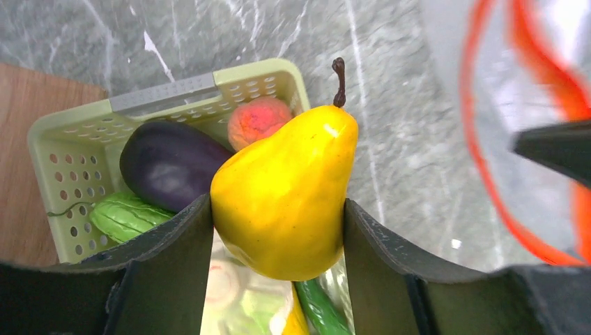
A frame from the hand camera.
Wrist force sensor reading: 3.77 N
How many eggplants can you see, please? Just one eggplant.
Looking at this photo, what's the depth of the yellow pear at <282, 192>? Around 12.0 centimeters
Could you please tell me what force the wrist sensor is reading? 3.77 N
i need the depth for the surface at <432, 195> Around 32.3 centimeters
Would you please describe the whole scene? A black gripper is holding a yellow pear above a pale green basket of produce, including a dark purple eggplant and a reddish-orange round fruit. The basket is on a grey, marble-like surface with white veins. Part of a whitish object with an orange-red rim shows at the right.
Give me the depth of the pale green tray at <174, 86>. Around 22.6 centimeters
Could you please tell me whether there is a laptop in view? No, there is no laptop in view.
